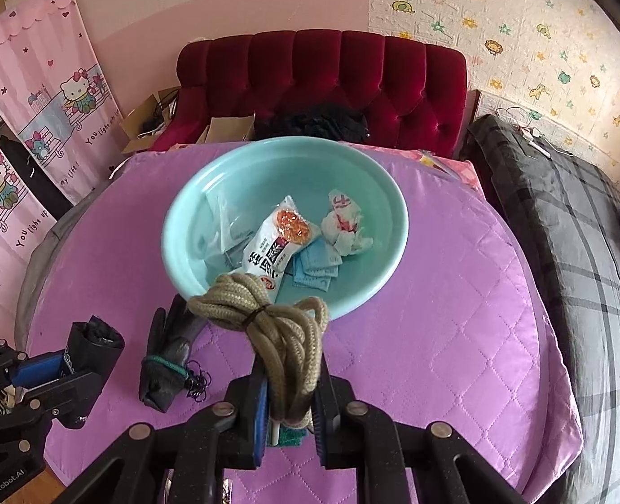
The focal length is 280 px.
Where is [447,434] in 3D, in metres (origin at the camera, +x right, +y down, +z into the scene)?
(0.041, 0.050, 0.059)

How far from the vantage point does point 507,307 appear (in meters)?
0.295

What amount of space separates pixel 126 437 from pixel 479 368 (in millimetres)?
334

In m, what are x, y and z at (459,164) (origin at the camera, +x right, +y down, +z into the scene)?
(0.316, -0.193, 0.505)

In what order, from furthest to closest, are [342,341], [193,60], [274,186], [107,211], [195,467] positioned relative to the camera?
1. [193,60]
2. [107,211]
3. [274,186]
4. [342,341]
5. [195,467]

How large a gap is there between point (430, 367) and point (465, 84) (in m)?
1.132

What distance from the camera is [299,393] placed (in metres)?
0.092

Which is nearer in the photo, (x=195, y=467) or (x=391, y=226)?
(x=195, y=467)

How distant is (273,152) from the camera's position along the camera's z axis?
1.205 feet

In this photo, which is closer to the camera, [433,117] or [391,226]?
[391,226]

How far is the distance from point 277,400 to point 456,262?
32.9 cm

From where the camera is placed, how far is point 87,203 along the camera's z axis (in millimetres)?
440

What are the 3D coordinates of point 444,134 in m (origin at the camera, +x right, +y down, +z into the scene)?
(0.582, -0.516, 1.016)

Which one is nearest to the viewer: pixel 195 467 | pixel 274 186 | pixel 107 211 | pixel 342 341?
pixel 195 467

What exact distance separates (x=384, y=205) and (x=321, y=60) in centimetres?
92.8

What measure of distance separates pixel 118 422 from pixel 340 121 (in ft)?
3.396

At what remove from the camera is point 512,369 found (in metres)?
0.248

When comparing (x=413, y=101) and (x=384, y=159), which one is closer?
(x=384, y=159)

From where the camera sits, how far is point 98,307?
0.321m

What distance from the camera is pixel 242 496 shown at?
7.71 inches

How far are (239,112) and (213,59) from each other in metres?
0.281

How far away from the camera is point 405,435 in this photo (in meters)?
0.066

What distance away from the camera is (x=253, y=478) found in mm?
209
